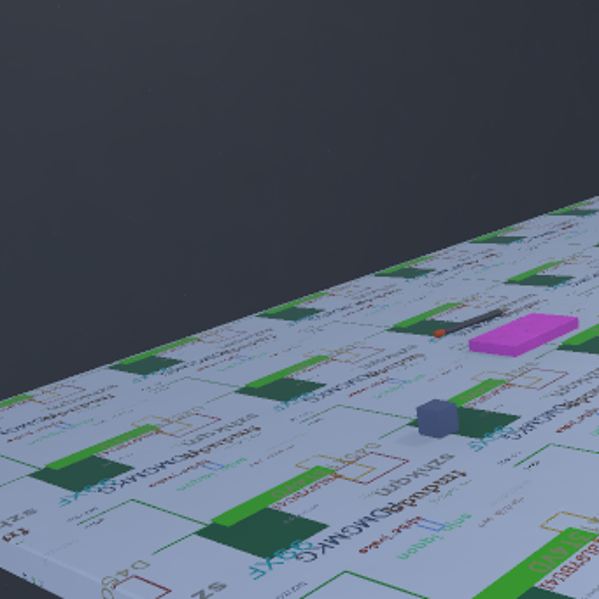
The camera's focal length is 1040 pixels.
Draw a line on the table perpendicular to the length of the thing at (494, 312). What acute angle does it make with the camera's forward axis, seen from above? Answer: 37 degrees
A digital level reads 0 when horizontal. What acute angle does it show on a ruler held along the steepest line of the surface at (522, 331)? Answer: 2 degrees
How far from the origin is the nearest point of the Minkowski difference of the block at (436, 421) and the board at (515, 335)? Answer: 18.8 cm
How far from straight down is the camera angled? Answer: 78 degrees
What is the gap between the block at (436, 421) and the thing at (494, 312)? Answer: 26.9 cm
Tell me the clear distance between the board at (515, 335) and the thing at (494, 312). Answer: 5.4 cm
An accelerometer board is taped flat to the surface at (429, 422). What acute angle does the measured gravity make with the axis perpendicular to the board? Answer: 89 degrees
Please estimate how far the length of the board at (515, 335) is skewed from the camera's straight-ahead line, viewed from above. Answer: 50 degrees
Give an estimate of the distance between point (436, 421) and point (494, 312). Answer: 37.0 cm
